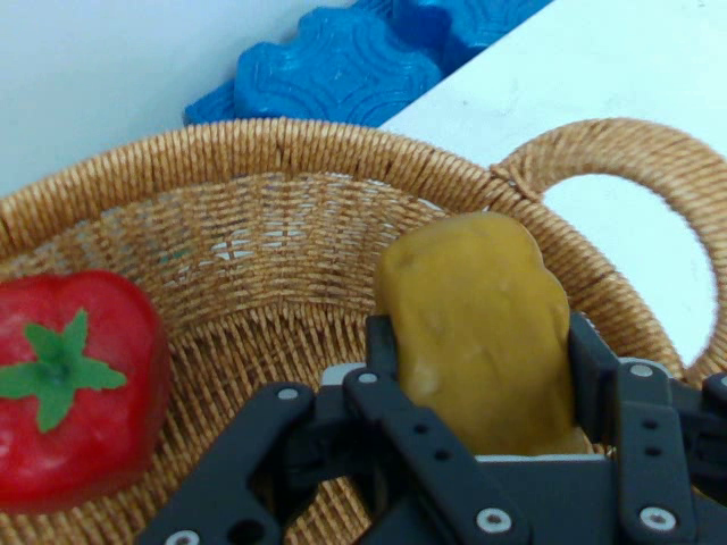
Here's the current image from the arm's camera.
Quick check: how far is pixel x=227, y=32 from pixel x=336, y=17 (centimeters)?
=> About 7.7 centimeters, straight-line.
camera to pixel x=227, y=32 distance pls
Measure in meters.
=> Around 0.464 meters.
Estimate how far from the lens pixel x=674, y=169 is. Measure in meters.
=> Approximately 0.206 meters.
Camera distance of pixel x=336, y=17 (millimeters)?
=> Close to 483 millimeters.
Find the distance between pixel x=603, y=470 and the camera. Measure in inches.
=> It's 4.5 inches away.
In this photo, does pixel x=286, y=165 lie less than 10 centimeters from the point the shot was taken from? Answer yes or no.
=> No
